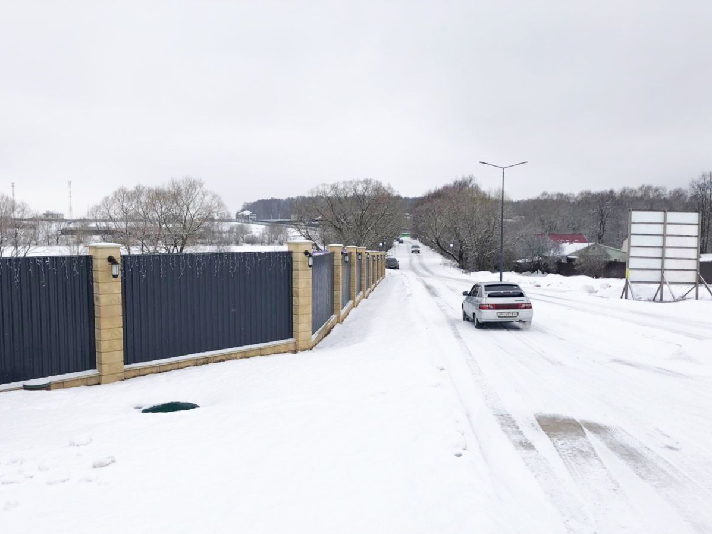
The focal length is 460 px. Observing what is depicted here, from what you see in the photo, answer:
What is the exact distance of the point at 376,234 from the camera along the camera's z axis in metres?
62.3

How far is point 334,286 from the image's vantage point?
55.2ft

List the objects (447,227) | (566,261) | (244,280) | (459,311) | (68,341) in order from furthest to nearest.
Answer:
1. (447,227)
2. (566,261)
3. (459,311)
4. (244,280)
5. (68,341)

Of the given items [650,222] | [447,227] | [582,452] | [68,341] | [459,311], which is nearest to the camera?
[582,452]

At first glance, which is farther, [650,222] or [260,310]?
[650,222]

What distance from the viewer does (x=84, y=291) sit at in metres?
8.34

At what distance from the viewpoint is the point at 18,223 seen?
52.5 meters

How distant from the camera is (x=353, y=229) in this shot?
189 feet

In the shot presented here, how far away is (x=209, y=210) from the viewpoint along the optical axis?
6151 centimetres

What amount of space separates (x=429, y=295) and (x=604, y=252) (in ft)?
109

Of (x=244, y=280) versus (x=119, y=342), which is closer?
(x=119, y=342)

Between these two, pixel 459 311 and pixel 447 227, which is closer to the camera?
pixel 459 311

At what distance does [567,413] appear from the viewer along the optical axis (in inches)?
267

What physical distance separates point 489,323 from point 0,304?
13003 millimetres

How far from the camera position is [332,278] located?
16.7 meters

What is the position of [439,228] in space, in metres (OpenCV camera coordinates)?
(12.93, -6.06, 71.83)

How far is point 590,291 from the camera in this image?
1196 inches

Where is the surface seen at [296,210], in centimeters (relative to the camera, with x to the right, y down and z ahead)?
(-875, -827, 6820)

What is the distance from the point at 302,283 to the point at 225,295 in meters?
2.06

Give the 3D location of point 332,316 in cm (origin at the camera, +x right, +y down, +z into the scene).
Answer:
(-83, 178, 1660)

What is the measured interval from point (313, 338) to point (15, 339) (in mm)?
6863

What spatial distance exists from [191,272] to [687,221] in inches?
977

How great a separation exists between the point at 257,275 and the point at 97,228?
56377mm
